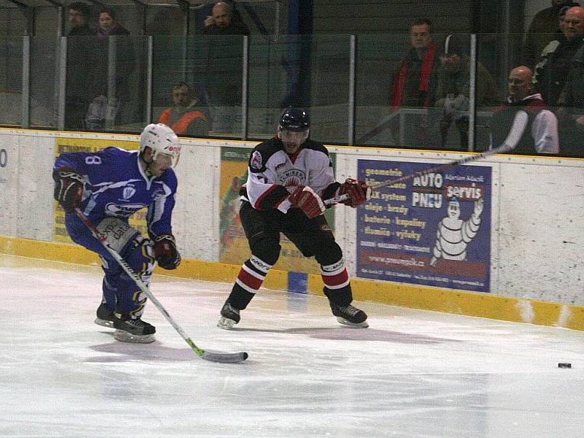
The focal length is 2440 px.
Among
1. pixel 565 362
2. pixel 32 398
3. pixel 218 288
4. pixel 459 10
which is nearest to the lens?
pixel 32 398

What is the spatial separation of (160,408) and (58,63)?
9.96 metres

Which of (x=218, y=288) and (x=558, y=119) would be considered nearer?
(x=558, y=119)

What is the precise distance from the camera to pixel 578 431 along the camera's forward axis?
28.1ft

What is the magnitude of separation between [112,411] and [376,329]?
4.33m

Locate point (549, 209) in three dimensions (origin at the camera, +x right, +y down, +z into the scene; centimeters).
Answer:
(140, -5, 1325)

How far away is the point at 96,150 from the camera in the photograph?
18.1 metres

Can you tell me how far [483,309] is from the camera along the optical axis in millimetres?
13788

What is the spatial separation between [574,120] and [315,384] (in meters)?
3.63

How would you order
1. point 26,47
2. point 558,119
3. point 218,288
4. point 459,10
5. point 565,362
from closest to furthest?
point 565,362 < point 558,119 < point 218,288 < point 26,47 < point 459,10

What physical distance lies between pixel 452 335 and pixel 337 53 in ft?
10.5

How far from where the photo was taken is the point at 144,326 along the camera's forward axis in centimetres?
1203

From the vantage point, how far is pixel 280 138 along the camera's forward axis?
12844 millimetres

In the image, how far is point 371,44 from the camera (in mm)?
15157

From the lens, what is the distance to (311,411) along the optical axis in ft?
29.7

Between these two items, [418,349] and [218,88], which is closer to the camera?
[418,349]

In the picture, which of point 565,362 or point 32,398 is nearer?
point 32,398

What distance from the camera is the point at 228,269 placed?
16.3 metres

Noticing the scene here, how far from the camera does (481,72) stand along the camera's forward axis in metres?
14.1

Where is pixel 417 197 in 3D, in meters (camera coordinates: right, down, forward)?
(0.74, -0.13, 14.40)

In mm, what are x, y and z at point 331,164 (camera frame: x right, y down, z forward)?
(211, -292, 13133)

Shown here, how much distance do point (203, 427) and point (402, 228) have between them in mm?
6207

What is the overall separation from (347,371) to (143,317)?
9.76 ft
